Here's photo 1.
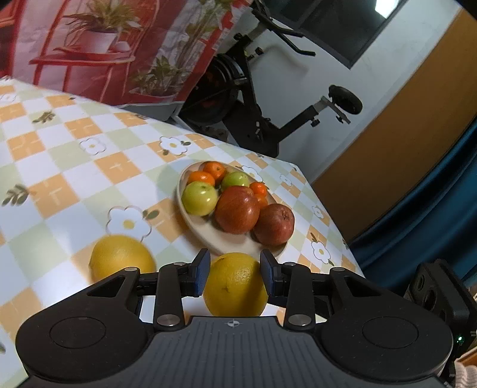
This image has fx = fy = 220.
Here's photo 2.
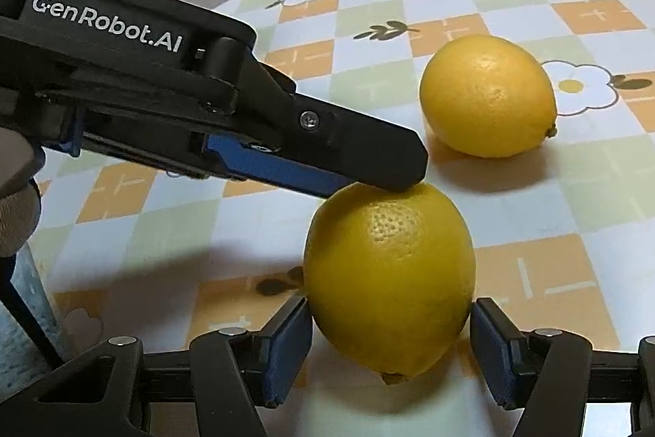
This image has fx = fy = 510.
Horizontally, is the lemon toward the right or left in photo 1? left
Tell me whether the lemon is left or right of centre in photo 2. right
